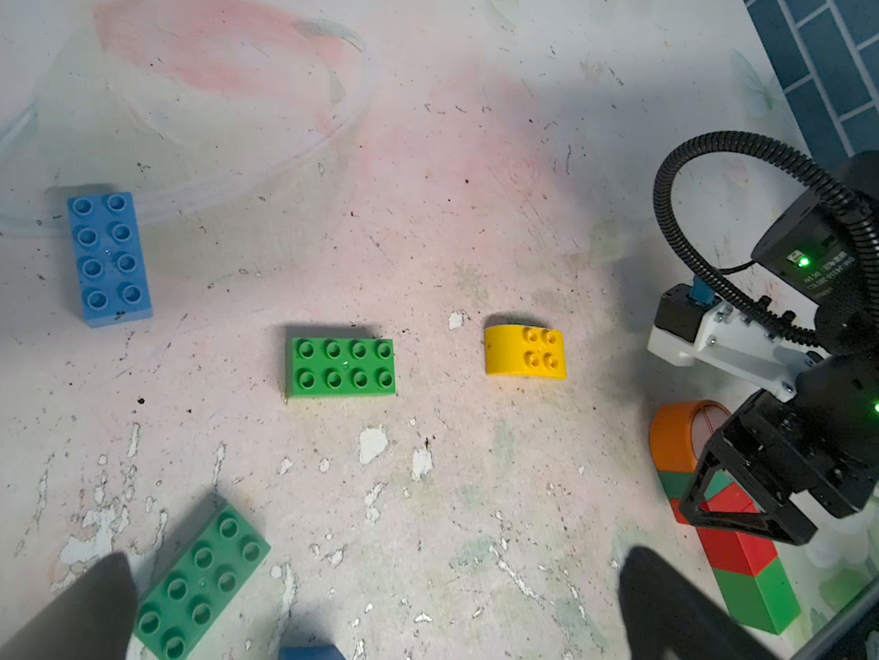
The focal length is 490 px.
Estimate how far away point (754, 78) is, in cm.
58.4
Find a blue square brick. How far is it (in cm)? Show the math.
Location: (106, 240)
Endpoints: (97, 194), (119, 322)
Apparent size = sqrt((119 - 97)**2 + (322 - 194)**2) = 130 px
True size ~ 6.6 cm
Depth = focal length * true size / apparent size = 490 * 6.6 / 130 = 24.9 cm
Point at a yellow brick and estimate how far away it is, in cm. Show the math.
Location: (522, 350)
Endpoints: (485, 349), (564, 353)
Apparent size = sqrt((564 - 485)**2 + (353 - 349)**2) = 79 px
True size ~ 5.8 cm
Depth = focal length * true size / apparent size = 490 * 5.8 / 79 = 36.0 cm
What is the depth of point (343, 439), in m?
0.300
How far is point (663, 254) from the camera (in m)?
0.445
